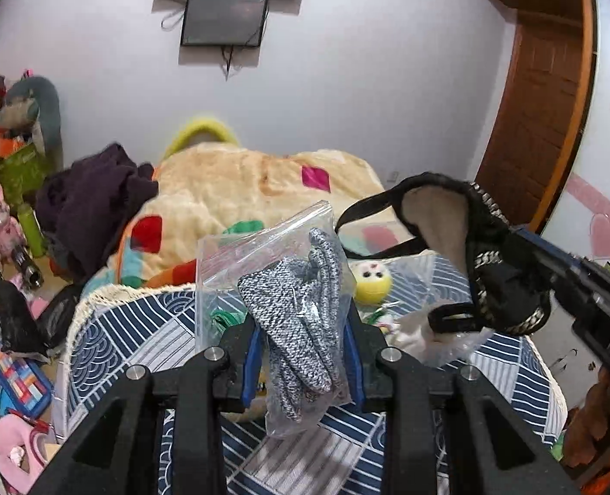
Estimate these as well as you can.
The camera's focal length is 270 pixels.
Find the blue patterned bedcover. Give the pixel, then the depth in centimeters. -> (130, 347), 21.5 centimetres
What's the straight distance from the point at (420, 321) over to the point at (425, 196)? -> about 9.5 centimetres
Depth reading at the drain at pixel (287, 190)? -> I don't see any drain in this image.
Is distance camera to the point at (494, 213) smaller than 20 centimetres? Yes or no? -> yes
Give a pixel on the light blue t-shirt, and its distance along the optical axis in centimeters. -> I don't see any light blue t-shirt in this image.
